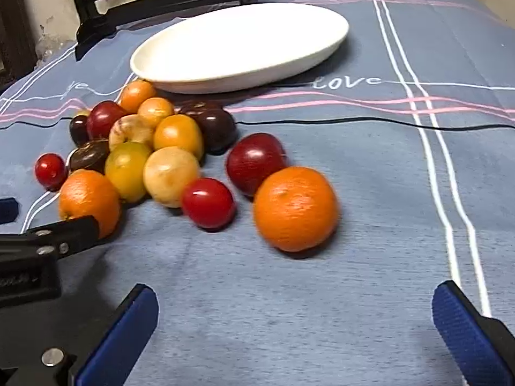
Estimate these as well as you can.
> Planning a pinch grasp: is the small red tomato at (207, 200) narrower than the 0.02 metres finger gap?
A: No B: Yes
A
> Of the white plate at (252, 45) and the small red tomato at (207, 200), which one is farther from the camera?
A: the small red tomato B: the white plate
B
